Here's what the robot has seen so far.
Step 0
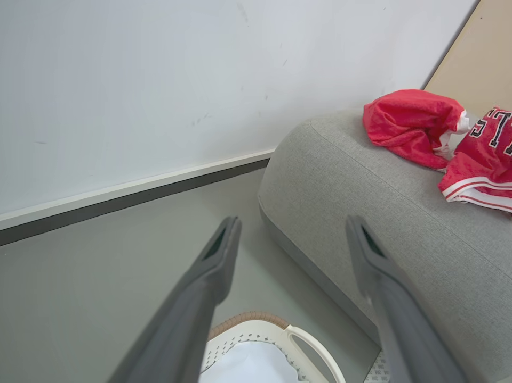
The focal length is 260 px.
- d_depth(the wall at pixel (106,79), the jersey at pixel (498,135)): 0.110 meters.
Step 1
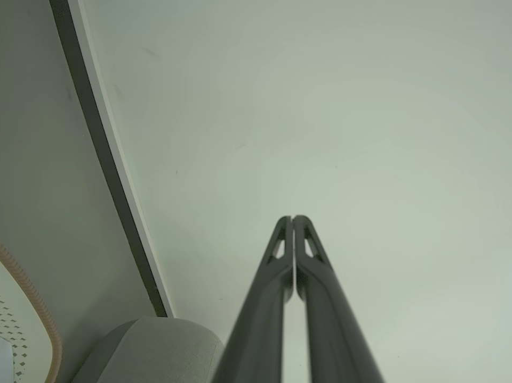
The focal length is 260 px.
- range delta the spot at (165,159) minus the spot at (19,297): 0.321 meters.
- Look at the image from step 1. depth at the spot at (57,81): 0.605 meters.
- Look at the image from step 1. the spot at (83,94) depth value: 0.655 meters.
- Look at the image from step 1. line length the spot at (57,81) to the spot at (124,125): 0.153 meters.
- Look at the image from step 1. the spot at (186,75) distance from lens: 0.608 meters.
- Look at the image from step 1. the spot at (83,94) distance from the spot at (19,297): 0.471 meters.
